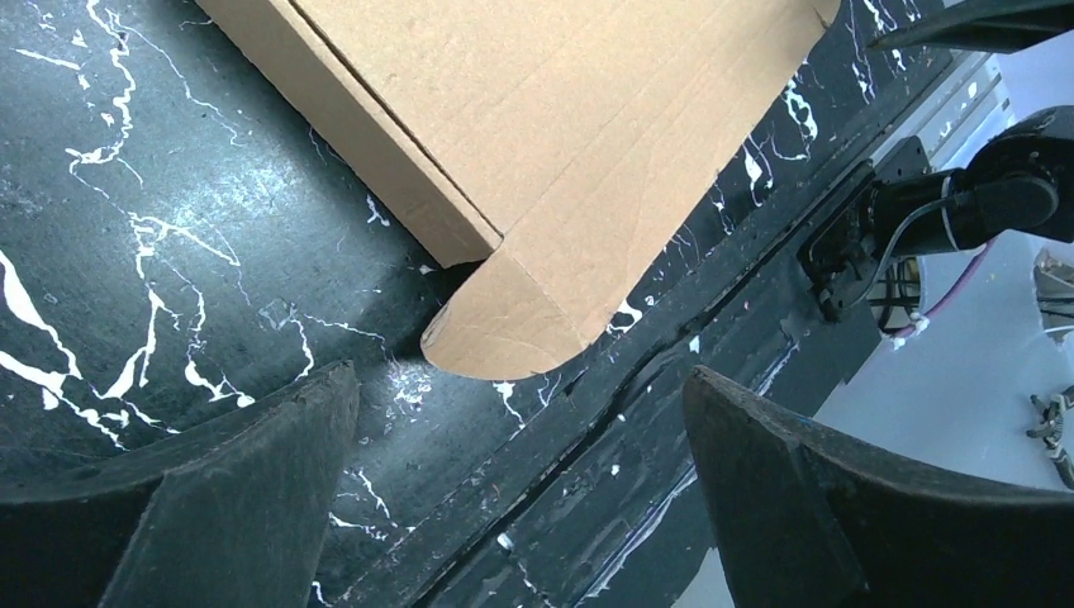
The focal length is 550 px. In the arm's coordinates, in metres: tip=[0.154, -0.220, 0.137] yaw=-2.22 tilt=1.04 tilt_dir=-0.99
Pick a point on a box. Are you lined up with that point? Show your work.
Box: pixel (538, 123)
Spot straight below the gripper: (390, 362)
Offset right in the picture ≈ 0.040 m
Offset up in the picture ≈ 0.099 m
Picture right, in the arm's axes = (cos(yaw), sin(yaw)) = (cos(-2.22), sin(-2.22)) = (-0.605, -0.797)
Picture up, in the arm's axes = (-sin(yaw), cos(yaw)) = (0.797, -0.605)
Move = offset right × picture right + offset up × picture up = 0.040 × (-0.605, -0.797) + 0.099 × (0.797, -0.605) = (0.055, -0.092) m
Goal = tip + move = (0.154, -0.220) + (0.055, -0.092) = (0.209, -0.312) m
Distance to move = √(0.055² + (-0.092)²) = 0.107 m
Lined up (within 0.02 m)? 0.107 ≥ 0.02, so no
